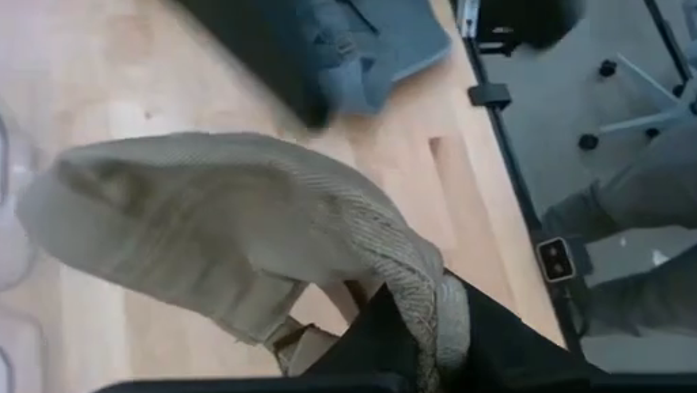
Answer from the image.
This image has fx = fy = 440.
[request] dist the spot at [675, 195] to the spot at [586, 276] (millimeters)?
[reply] 502
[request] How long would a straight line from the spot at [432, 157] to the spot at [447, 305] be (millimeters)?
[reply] 440
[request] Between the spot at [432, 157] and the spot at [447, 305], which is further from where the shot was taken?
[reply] spot at [432, 157]
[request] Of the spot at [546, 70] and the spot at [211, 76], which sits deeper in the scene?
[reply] spot at [546, 70]
